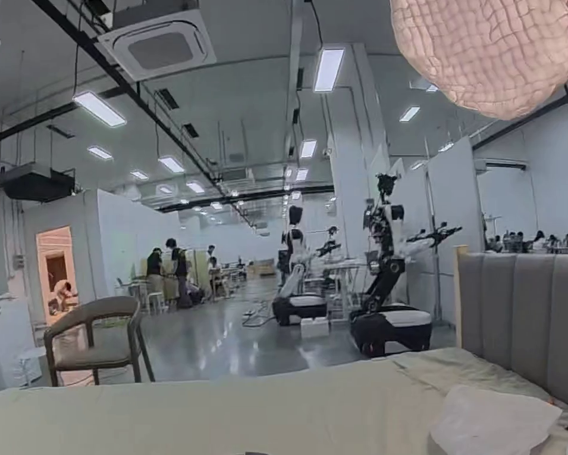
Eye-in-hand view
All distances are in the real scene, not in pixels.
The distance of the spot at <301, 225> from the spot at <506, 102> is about 3.7 m.
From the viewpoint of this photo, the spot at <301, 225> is 4.8 m away.
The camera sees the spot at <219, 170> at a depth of 9.0 m.
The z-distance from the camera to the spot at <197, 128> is 9.0 m.
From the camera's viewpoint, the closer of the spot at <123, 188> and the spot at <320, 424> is the spot at <320, 424>.
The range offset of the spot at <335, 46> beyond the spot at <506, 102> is 2.9 m.
